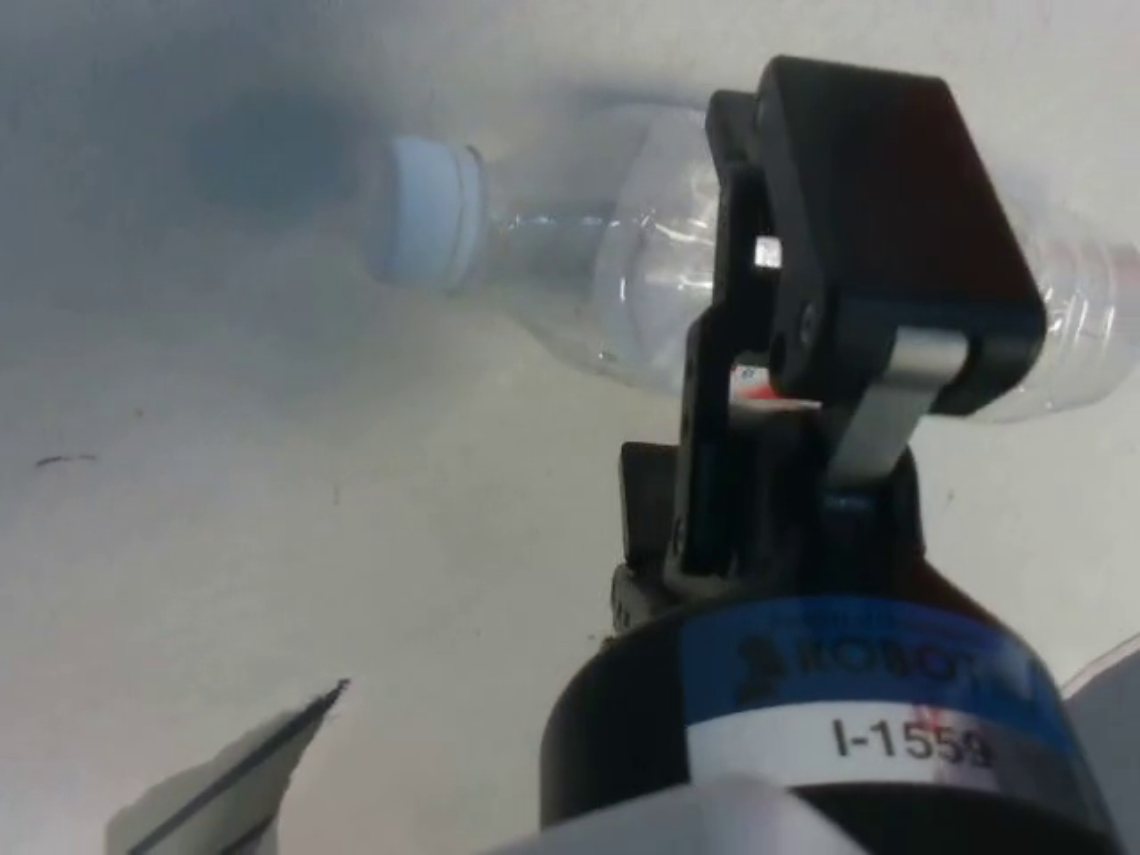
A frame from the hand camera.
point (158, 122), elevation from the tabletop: 0.000 meters.
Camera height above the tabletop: 0.232 meters.
